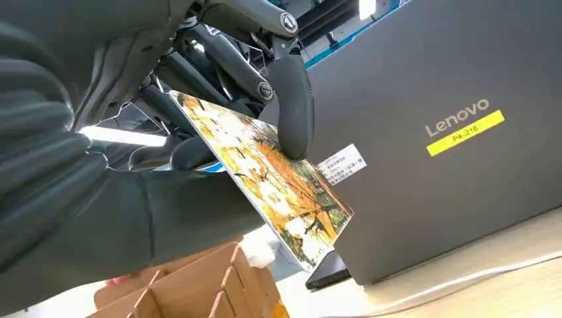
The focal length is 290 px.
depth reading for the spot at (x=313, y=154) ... 33 cm
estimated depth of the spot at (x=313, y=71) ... 31 cm
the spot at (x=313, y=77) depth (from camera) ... 31 cm
